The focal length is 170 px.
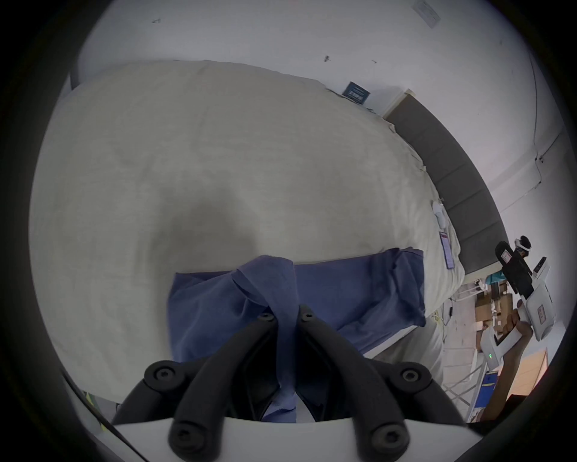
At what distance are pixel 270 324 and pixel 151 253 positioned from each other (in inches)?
7.28

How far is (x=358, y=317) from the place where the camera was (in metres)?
0.23

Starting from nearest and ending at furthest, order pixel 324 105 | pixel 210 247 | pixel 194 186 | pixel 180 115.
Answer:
pixel 210 247 → pixel 194 186 → pixel 180 115 → pixel 324 105

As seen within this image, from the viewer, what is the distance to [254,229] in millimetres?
240

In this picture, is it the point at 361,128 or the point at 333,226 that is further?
the point at 361,128

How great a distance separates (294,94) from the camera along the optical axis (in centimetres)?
49.8

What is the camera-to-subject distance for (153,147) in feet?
0.70

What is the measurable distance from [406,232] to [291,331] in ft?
1.55

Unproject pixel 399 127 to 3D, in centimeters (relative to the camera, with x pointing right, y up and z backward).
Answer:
(71.8, 67.3, -82.1)

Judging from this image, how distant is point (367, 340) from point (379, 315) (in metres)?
0.05

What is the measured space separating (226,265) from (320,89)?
0.94 metres

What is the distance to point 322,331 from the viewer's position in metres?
0.07

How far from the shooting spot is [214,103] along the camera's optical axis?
12.35 inches

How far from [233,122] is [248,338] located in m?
0.39

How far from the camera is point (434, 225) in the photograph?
21.24 inches

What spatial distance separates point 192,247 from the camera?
19.4cm

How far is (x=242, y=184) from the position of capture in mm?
259

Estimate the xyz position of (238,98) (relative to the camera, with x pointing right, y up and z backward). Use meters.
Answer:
(-0.137, 0.362, -0.359)

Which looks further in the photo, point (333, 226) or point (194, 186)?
point (333, 226)

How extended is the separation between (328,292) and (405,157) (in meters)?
0.81

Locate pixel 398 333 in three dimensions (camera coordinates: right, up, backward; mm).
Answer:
(244, -227, -283)

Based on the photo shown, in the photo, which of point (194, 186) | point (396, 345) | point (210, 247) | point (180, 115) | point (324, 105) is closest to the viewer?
point (210, 247)

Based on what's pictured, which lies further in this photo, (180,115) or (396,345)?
(396,345)
